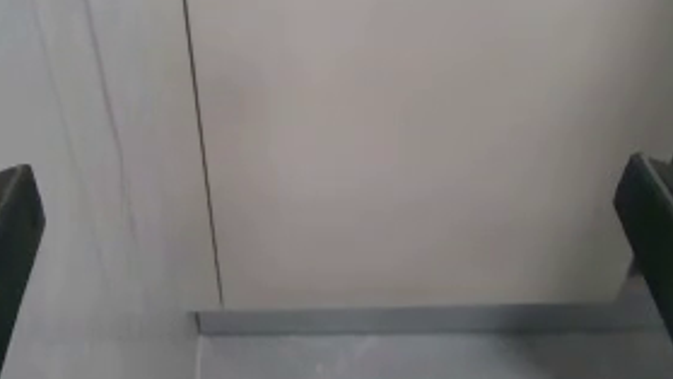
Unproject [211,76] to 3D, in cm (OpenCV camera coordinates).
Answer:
(-10.2, -9.1, 63.3)

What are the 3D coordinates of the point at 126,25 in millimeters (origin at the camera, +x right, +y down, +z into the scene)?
(-145, -112, 537)

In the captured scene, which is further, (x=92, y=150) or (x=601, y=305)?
(x=601, y=305)

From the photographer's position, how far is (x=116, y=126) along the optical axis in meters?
0.496

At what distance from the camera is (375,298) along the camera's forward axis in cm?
82.4

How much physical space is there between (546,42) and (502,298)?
301mm

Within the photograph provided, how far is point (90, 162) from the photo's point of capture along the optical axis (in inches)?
16.90

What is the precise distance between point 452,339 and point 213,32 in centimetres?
47.3

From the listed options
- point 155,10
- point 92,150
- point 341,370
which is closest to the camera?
point 92,150

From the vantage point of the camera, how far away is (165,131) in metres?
0.661

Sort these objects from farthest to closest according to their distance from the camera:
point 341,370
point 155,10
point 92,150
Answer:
point 341,370 > point 155,10 > point 92,150

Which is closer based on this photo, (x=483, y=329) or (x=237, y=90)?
(x=237, y=90)

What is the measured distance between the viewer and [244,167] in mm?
698

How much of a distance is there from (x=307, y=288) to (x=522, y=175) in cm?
24.2

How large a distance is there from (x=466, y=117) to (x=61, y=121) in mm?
388

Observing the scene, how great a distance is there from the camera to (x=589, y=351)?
911 mm

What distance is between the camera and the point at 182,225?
73.5 cm

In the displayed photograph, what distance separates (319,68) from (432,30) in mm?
93

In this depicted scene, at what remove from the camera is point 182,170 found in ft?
2.271

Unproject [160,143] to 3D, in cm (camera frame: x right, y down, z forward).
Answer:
(-15.1, -3.9, 66.4)

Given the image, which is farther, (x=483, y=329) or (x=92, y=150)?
(x=483, y=329)

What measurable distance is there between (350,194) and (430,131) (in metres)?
0.096

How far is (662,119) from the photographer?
69.8cm
